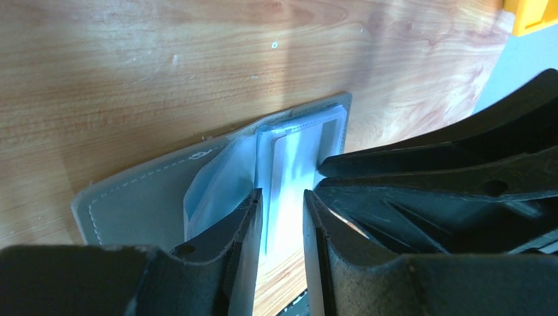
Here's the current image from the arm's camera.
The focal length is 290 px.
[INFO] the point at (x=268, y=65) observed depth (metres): 0.13
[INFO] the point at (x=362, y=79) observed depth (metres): 0.19
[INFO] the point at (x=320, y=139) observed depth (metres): 0.17
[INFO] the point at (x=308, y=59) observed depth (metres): 0.14
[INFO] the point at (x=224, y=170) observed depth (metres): 0.13
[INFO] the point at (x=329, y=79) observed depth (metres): 0.16
